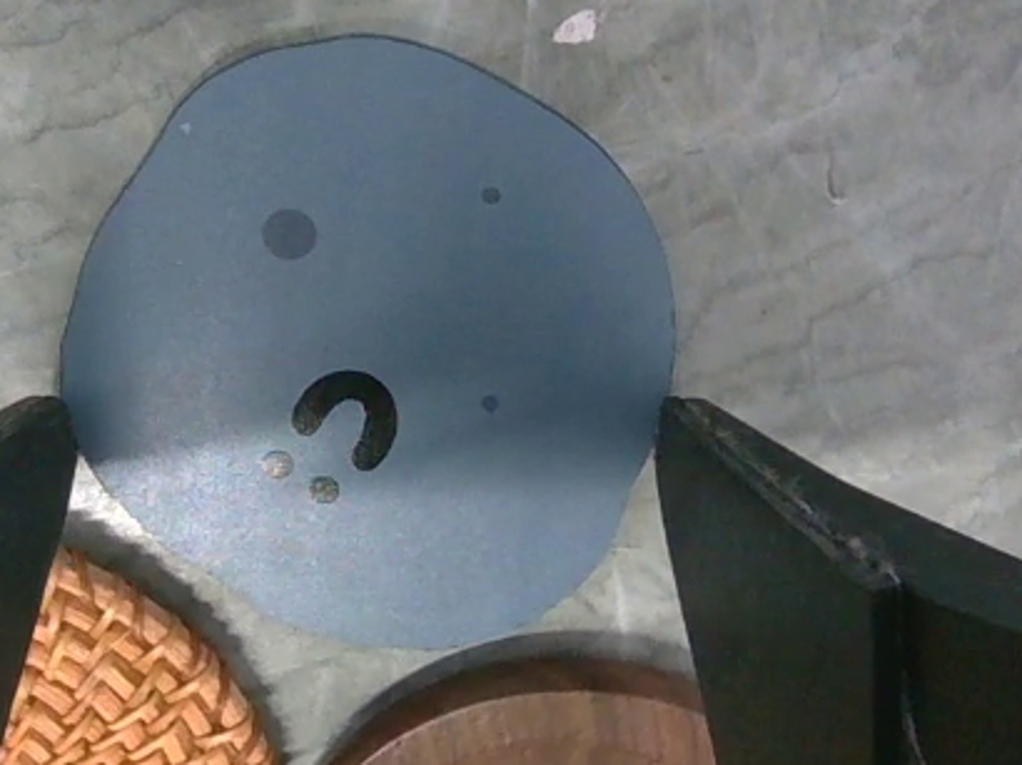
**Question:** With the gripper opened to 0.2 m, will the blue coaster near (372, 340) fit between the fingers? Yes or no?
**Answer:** yes

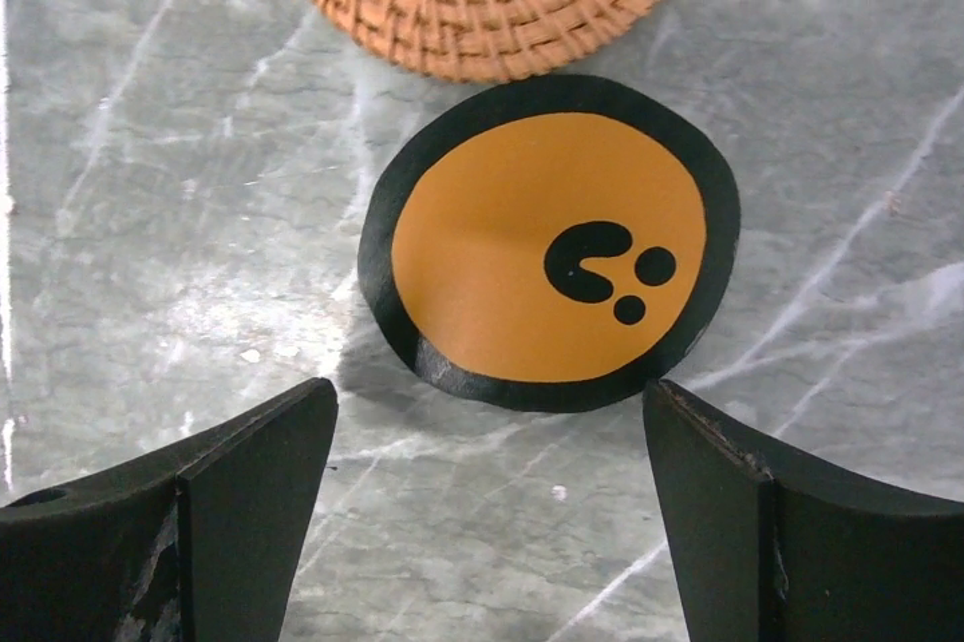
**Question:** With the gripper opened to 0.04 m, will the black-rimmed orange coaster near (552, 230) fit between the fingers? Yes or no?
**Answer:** no

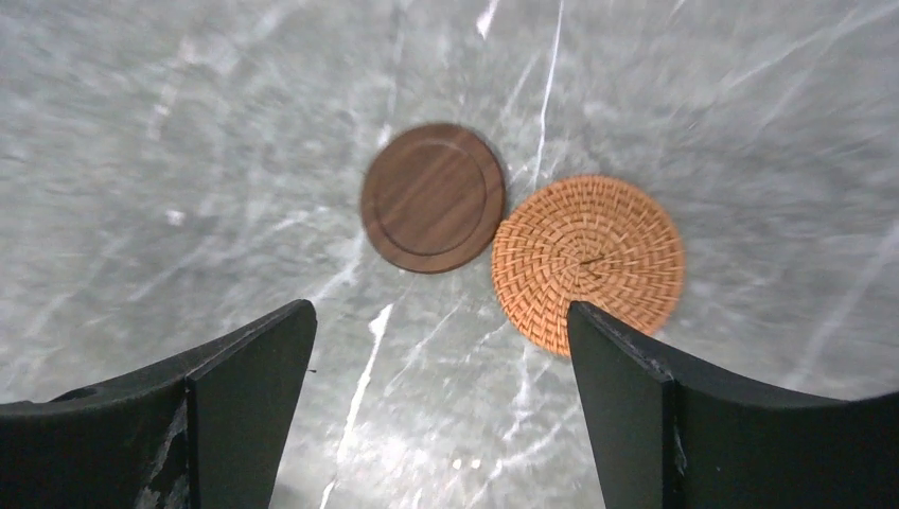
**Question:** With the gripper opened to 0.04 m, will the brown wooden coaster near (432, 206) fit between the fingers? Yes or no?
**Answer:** no

